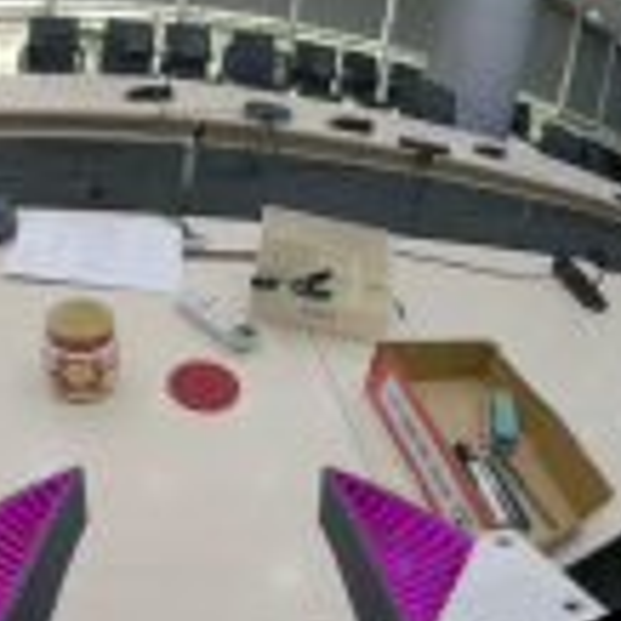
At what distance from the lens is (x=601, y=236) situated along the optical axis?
10.434ft

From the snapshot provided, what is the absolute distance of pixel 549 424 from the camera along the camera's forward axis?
2.055ft

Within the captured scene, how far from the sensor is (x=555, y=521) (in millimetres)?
534

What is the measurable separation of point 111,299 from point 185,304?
0.374 ft

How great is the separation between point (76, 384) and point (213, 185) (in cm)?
166.6

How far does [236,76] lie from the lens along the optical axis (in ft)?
14.660

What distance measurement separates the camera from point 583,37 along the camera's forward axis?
665.7 centimetres

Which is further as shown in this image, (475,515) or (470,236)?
(470,236)

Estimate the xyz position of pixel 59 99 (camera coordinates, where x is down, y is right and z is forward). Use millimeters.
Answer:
(-879, -1003, 1733)

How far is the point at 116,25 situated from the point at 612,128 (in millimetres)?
9283

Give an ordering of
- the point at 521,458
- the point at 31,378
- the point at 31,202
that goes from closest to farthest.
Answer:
the point at 31,378
the point at 521,458
the point at 31,202

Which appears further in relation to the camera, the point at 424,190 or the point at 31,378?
the point at 424,190

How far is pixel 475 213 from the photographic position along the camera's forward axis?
8.324 feet

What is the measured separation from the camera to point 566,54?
6.693m

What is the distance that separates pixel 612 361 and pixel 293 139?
4.873 feet

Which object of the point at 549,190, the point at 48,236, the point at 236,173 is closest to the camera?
the point at 48,236

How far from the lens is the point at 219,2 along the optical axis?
453.4cm

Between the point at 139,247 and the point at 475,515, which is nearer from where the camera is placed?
the point at 475,515

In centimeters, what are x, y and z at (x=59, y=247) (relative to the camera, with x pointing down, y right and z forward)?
(-10.4, -41.4, 75.1)

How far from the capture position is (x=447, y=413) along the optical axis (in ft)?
2.213

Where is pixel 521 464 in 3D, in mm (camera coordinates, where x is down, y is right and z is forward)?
(209, 298, 617)

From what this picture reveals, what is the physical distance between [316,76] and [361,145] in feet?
11.931

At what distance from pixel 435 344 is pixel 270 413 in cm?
25.9
